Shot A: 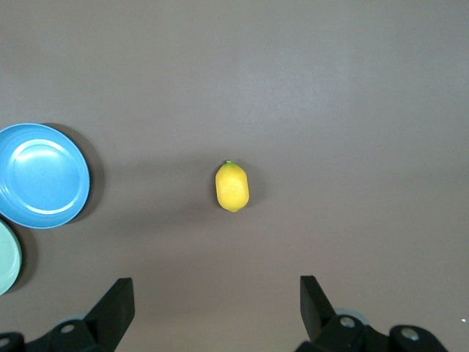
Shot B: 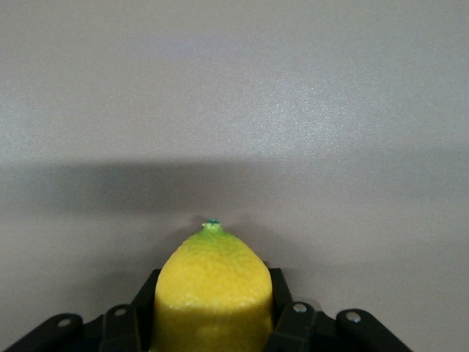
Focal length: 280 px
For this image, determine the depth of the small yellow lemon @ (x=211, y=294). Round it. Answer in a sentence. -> The small yellow lemon @ (x=211, y=294) has a depth from the camera of 11cm.
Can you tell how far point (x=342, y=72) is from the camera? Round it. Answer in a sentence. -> From the look of it, point (x=342, y=72) is 15cm from the camera.
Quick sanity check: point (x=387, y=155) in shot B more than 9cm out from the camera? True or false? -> true
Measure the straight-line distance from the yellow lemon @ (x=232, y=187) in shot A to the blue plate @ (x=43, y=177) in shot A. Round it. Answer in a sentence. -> Taking depth into account, the yellow lemon @ (x=232, y=187) in shot A and the blue plate @ (x=43, y=177) in shot A are 36cm apart.
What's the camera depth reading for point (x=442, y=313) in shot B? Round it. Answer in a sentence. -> Measured from the camera, point (x=442, y=313) in shot B is 17cm away.
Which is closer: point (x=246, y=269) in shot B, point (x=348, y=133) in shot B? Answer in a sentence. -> Point (x=246, y=269) in shot B and point (x=348, y=133) in shot B differ in depth, and the closer of them is point (x=246, y=269) in shot B.
